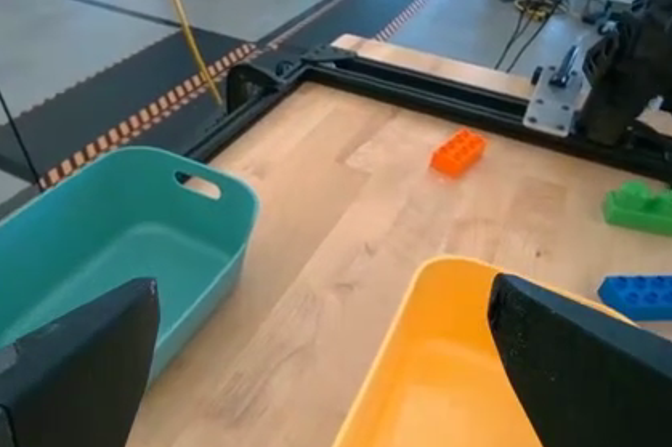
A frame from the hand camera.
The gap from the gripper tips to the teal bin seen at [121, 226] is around 0.376 m.
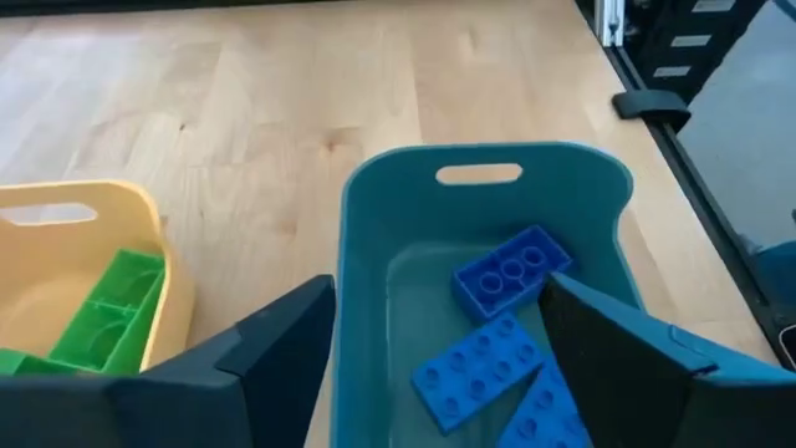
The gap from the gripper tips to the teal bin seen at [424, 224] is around 0.137 m.
